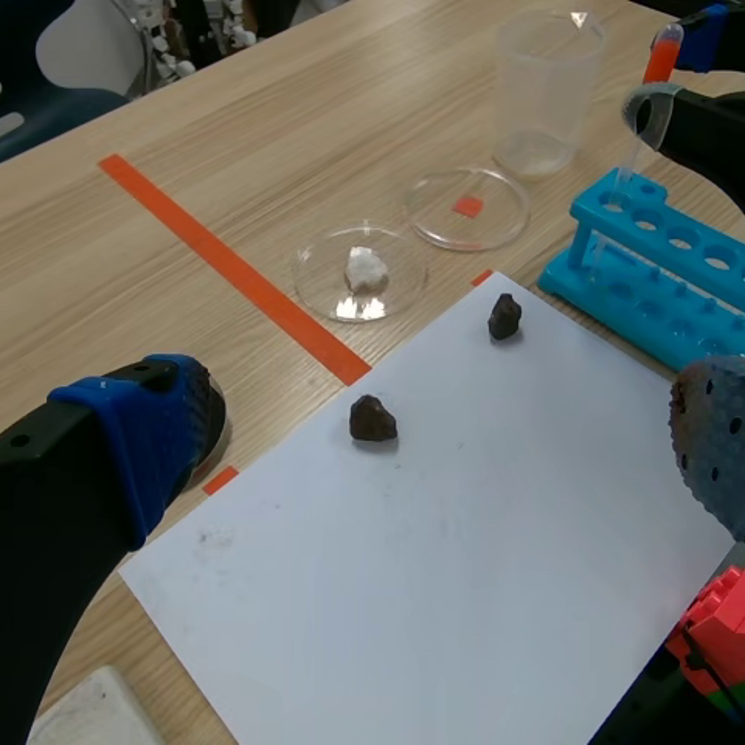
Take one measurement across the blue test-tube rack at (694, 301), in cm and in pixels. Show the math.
Real size ≈ 7.9 cm
Edge pixels: (653, 356), (725, 234)
Size in the image = √((725 − 653)² + (356 − 234)²) = 142 px
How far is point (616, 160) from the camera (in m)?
0.49
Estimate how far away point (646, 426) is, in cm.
35.0
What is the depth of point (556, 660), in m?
0.28
